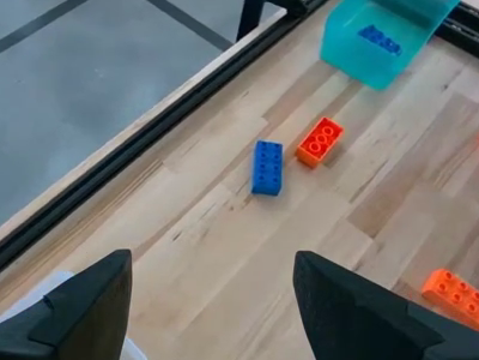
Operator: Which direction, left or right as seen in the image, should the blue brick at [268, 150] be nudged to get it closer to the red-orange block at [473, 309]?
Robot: right
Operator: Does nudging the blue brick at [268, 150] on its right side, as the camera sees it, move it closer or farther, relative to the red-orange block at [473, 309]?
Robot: farther
